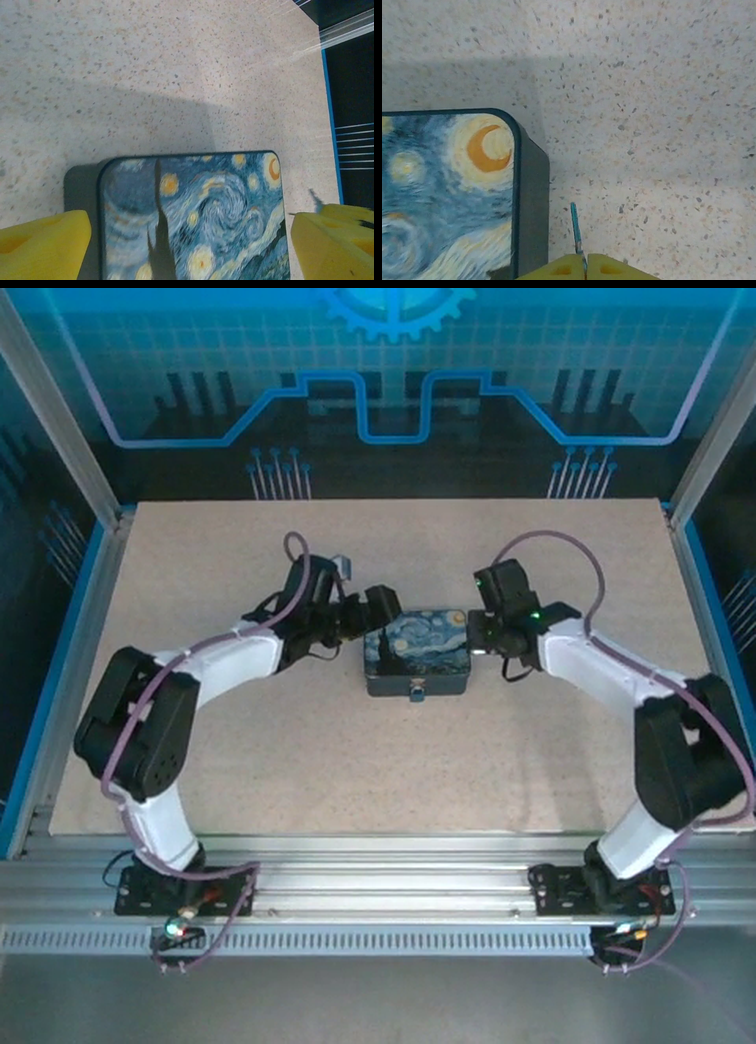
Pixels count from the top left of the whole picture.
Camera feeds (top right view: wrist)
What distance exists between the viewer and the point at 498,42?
228 mm

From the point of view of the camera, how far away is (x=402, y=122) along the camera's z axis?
0.14 meters

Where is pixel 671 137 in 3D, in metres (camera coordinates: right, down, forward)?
(0.066, -0.001, 0.197)

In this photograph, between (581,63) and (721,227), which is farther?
(581,63)

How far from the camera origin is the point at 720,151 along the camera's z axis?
0.19 metres

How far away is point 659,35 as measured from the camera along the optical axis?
0.699 ft

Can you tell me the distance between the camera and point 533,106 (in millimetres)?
213

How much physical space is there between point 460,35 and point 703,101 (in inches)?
6.96

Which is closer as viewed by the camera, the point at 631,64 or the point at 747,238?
the point at 747,238

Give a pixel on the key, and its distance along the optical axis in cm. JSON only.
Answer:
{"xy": [576, 231], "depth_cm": 18.9}

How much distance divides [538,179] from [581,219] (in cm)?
4.9

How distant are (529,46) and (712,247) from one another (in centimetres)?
17.9

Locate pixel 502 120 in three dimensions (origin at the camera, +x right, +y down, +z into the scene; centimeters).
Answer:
(-2.8, -0.8, 13.3)

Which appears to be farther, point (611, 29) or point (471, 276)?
point (611, 29)

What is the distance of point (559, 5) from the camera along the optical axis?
22.8 cm

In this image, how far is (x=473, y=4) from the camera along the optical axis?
23.7cm

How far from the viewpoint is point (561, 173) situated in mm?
201
